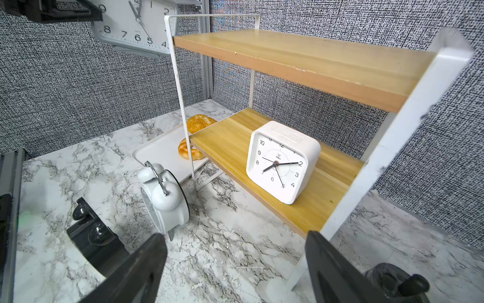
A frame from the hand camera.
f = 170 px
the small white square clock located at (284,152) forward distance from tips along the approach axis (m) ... 0.138
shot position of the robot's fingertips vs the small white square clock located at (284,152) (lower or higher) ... lower
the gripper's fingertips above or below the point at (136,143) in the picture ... below
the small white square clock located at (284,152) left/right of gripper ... right
